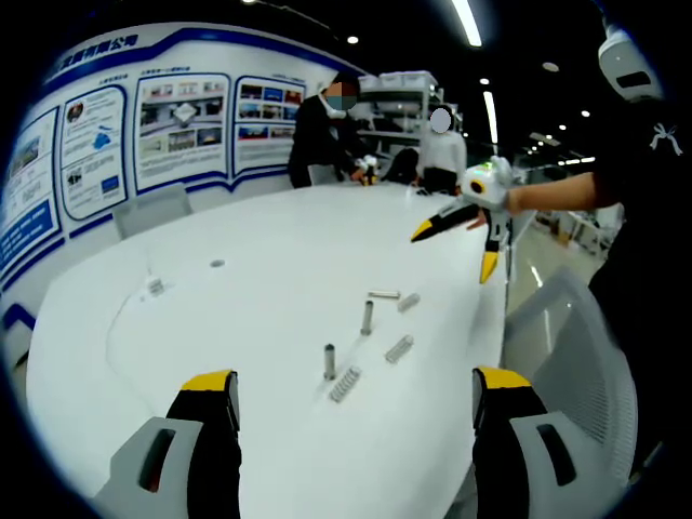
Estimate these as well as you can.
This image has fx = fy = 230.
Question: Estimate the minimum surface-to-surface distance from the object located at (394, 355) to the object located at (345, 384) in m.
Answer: 0.05

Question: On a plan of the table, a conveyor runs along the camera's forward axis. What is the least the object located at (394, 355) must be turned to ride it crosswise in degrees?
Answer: 44

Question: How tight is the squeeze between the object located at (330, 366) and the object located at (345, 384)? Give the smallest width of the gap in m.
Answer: 0.01

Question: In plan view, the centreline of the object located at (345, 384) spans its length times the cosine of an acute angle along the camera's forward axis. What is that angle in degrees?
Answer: 29

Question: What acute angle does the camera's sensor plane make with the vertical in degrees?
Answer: 28

